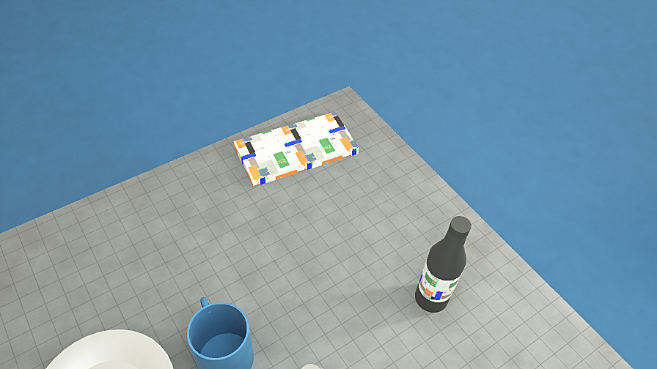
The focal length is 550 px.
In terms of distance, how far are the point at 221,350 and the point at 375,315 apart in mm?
268

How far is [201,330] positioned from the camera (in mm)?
875

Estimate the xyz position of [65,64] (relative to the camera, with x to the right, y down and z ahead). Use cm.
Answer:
(-108.3, -49.4, 227.7)

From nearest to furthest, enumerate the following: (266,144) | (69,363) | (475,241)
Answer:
(69,363), (475,241), (266,144)

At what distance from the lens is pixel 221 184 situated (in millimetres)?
1132

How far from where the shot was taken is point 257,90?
2.229 meters

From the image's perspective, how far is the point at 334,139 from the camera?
3.925 ft

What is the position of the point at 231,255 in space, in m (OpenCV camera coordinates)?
(-0.181, 0.133, 1.029)

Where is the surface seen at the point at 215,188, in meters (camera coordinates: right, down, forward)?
(-0.231, 0.008, 1.126)

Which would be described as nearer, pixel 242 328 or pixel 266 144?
pixel 242 328

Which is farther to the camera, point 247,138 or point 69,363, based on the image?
point 247,138

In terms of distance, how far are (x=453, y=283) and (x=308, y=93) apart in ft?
4.797

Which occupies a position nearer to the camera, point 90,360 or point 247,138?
point 90,360

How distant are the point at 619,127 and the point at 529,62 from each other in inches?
18.51

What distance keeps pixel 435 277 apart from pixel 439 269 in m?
0.024

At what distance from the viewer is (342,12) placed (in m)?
2.593

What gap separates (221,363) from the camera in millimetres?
804

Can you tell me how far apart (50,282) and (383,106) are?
1.495 meters

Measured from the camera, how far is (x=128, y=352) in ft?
2.942

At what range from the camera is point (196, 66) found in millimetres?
2303

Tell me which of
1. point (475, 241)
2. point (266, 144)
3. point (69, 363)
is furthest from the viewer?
point (266, 144)

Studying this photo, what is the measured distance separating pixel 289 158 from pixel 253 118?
39.96 inches

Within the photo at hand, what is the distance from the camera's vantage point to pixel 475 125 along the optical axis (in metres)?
2.156
